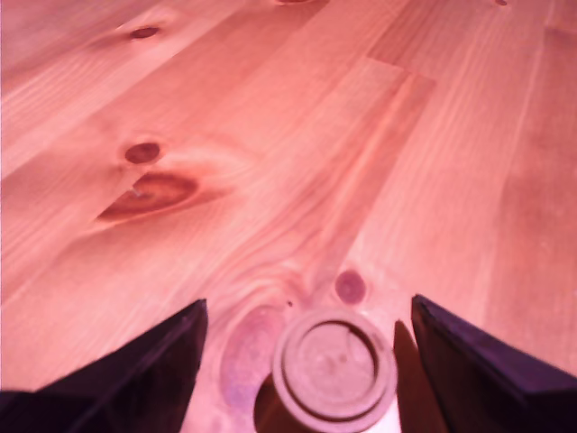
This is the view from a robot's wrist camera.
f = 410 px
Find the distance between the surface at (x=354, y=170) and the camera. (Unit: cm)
Roughly 18.4 centimetres from the viewpoint.
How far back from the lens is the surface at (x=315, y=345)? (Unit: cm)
Close to 10.0 centimetres.
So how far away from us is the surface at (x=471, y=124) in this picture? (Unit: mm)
Approximately 210 millimetres.
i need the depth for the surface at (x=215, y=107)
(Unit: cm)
About 20.6 centimetres.
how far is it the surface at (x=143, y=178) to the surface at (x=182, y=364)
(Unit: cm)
Approximately 9.0 centimetres.
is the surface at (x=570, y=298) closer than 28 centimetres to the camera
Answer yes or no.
Yes.
